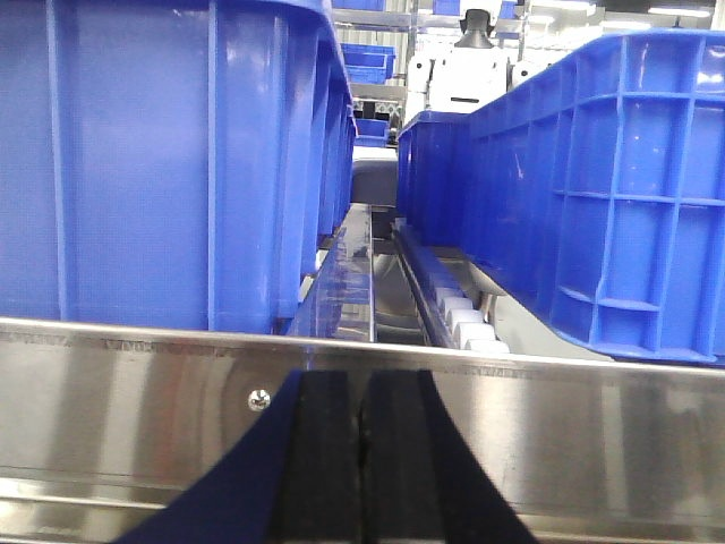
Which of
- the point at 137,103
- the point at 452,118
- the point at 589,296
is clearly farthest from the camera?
the point at 452,118

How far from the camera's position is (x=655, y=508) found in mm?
240

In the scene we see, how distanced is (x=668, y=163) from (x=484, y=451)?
159 millimetres

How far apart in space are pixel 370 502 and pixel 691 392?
0.24 meters

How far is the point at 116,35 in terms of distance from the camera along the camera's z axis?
229 millimetres

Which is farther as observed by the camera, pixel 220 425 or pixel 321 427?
pixel 220 425

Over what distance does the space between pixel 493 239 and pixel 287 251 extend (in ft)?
0.84

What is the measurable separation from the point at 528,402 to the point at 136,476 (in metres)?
0.17

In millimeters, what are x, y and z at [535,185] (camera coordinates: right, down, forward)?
(123, -40, 368)

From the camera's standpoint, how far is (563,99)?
0.31 meters

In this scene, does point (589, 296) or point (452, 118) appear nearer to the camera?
point (589, 296)

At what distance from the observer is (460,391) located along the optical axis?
240 millimetres

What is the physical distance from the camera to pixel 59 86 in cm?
23.5

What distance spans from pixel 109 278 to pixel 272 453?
18.6cm

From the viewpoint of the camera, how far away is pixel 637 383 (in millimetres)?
254

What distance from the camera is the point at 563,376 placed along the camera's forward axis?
0.25 meters

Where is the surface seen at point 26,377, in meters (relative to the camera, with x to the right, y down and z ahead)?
(-0.145, 0.060, 0.254)

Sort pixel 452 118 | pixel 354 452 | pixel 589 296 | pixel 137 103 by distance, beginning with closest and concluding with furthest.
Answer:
pixel 354 452 < pixel 137 103 < pixel 589 296 < pixel 452 118

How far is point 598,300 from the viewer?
0.27 metres

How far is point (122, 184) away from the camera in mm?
235

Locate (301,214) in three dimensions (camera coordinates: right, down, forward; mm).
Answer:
(-26, -18, 316)

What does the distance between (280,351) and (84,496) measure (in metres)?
0.10
